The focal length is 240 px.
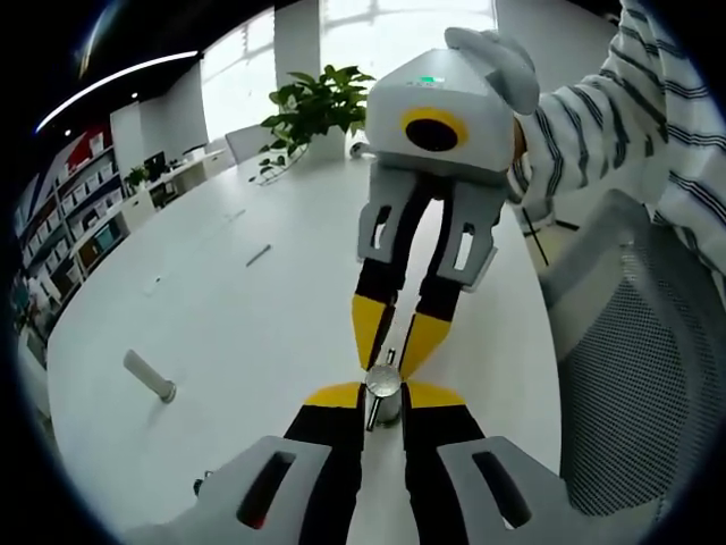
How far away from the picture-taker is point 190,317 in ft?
0.772

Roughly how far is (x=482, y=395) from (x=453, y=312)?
99mm

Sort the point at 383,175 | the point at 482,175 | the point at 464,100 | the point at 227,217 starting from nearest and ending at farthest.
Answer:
the point at 464,100, the point at 482,175, the point at 383,175, the point at 227,217

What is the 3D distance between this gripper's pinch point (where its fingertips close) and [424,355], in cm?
3.0

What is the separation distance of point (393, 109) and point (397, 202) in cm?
6.0

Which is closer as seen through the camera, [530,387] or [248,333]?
[530,387]

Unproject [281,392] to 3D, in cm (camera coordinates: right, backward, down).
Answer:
(-8.3, -17.5, 9.7)

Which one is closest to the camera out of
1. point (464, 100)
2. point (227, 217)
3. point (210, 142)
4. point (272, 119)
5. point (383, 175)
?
point (464, 100)

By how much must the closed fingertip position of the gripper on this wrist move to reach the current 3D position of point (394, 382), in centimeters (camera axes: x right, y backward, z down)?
(0.4, -0.7, -0.2)

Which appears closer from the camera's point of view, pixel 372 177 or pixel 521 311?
pixel 372 177

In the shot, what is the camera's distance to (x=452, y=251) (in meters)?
0.129

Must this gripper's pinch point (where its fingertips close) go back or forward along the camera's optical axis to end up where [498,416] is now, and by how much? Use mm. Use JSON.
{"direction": "forward", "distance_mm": 37}

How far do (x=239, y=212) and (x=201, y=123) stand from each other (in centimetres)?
422.9

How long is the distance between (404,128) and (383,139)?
15mm

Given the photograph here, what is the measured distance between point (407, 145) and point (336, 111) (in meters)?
0.709

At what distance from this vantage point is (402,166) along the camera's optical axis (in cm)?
12.9

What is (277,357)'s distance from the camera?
0.202 meters

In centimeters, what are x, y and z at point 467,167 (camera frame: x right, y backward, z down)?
(4.5, -10.8, -5.6)

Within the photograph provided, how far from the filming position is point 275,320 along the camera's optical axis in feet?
0.771

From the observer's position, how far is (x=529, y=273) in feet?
0.923

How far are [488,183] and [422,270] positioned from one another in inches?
7.01

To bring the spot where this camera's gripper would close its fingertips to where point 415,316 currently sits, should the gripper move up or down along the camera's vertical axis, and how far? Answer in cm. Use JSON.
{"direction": "up", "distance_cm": 3.7}

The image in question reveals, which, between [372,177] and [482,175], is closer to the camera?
[482,175]

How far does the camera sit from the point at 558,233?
1909 mm

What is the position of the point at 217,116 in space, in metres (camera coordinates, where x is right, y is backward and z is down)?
(-2.556, -2.478, -2.539)

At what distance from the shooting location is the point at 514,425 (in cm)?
14.4

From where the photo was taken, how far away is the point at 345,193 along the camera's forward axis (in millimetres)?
495
